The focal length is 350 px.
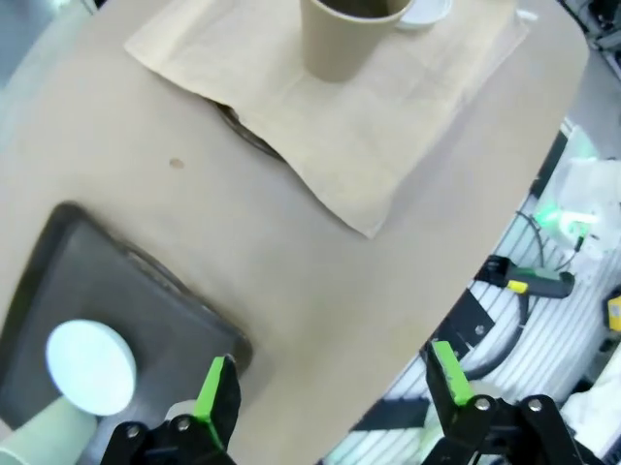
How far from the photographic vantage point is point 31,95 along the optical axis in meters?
0.329

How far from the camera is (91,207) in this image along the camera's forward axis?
1.154 feet

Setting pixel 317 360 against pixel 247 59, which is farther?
pixel 317 360

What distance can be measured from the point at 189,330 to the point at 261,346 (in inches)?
3.26

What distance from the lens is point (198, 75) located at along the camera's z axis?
33.2 cm

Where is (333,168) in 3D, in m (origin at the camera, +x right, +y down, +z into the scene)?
(0.023, -0.071, 0.355)

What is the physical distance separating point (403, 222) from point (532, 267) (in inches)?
12.83

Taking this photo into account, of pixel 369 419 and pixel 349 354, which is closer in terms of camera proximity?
pixel 349 354

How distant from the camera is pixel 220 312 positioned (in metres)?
0.376

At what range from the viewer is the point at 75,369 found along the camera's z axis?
0.309 metres

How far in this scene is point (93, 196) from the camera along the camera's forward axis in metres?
0.351

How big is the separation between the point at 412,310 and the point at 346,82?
0.270 metres

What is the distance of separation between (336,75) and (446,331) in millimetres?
431

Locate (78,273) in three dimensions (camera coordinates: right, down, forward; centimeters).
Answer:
(-27.4, 4.3, 35.2)

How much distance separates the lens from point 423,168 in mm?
384

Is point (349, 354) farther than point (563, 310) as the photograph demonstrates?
No

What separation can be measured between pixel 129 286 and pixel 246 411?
20.3cm

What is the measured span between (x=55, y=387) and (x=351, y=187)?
462 millimetres

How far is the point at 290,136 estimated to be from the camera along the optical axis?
1.146 ft

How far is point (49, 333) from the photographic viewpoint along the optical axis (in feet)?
1.156

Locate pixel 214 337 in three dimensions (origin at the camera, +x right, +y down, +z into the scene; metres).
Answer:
(-0.107, 0.112, 0.373)
